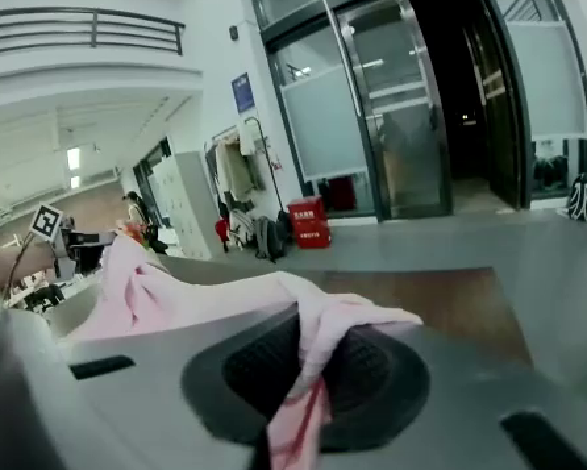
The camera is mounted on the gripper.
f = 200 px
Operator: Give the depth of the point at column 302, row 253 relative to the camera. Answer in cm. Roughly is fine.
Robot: Around 214 centimeters.
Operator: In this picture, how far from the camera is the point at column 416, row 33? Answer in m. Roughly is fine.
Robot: It's 1.09 meters away.
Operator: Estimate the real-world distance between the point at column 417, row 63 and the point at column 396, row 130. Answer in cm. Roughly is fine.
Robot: Around 72 centimeters, point to point.
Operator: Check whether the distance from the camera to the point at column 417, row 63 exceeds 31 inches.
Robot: Yes
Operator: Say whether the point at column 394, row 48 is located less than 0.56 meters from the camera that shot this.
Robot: No
